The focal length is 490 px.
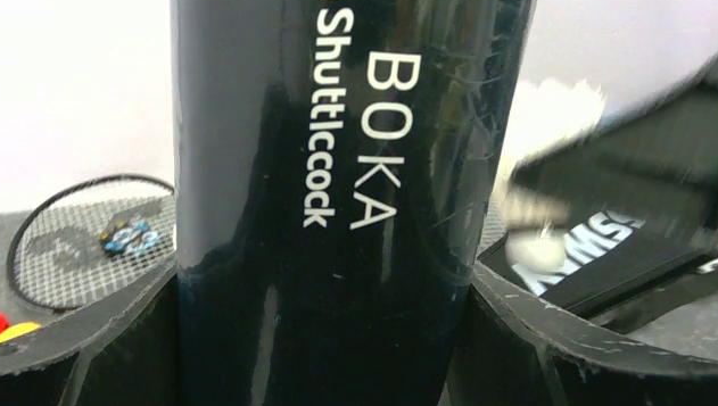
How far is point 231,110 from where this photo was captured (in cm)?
7.5

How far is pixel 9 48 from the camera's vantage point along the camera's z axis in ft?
1.731

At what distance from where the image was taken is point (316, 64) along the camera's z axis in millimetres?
69

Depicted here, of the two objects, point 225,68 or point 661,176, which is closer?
point 225,68

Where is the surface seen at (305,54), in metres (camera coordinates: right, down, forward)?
(-0.008, -0.021, 0.069)

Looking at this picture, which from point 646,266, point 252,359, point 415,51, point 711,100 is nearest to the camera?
point 415,51

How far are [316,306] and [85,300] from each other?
459mm

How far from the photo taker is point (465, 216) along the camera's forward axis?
0.286ft

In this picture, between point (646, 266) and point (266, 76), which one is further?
point (646, 266)

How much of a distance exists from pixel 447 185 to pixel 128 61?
598 millimetres

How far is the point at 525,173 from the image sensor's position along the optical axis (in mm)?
225

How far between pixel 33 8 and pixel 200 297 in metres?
0.586

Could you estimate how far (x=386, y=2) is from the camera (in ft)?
0.219

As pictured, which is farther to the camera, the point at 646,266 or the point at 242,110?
the point at 646,266

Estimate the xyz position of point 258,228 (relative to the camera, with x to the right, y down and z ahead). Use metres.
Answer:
(-0.017, 0.004, 0.080)

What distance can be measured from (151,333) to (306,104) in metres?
0.063

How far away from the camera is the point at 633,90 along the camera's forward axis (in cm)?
82.1

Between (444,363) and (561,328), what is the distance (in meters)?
0.026

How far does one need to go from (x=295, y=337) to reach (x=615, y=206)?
0.169 meters

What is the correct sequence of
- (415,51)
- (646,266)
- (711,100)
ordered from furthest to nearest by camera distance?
(646,266), (711,100), (415,51)

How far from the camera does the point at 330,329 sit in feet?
0.280

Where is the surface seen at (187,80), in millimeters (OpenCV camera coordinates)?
(-29, -20, 79)

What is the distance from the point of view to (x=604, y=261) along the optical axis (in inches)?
20.85
